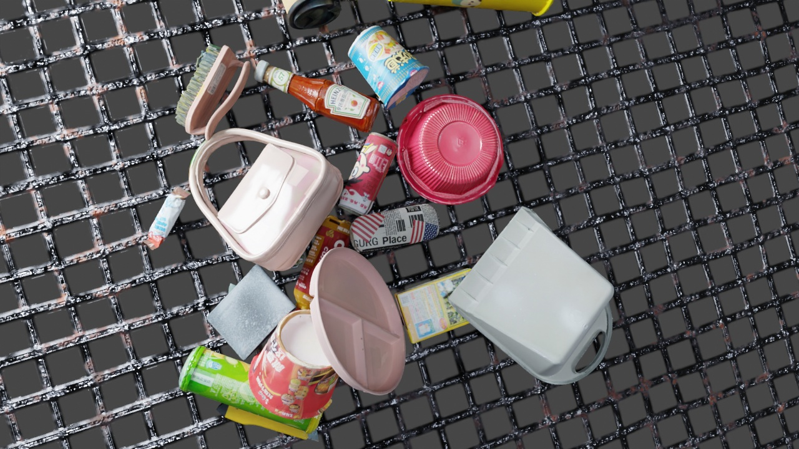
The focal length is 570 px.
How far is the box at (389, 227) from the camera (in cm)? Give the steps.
Edges: (350, 236), (439, 220)
True span ≈ 14.8 cm
Apparent span = √((439 - 350)² + (236 - 220)²) = 90 px
Depth = focal length · true span / apparent span = 570 · 14.8 / 90 = 93.7 cm
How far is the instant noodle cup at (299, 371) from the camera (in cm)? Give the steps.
Edges: (296, 310), (296, 419)
True span ≈ 16.3 cm
Apparent span = 419 - 310 = 109 px
Depth = focal length · true span / apparent span = 570 · 16.3 / 109 = 85.2 cm
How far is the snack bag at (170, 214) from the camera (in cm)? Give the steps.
Edges: (183, 188), (150, 248)
True span ≈ 10.7 cm
Apparent span = √((183 - 150)² + (248 - 188)²) = 68 px
Depth = focal length · true span / apparent span = 570 · 10.7 / 68 = 89.7 cm
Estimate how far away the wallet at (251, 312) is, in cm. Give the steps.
Edges: (223, 337), (276, 284)
True span ≈ 11.8 cm
Apparent span = √((276 - 223)² + (337 - 284)²) = 75 px
Depth = focal length · true span / apparent span = 570 · 11.8 / 75 = 89.7 cm
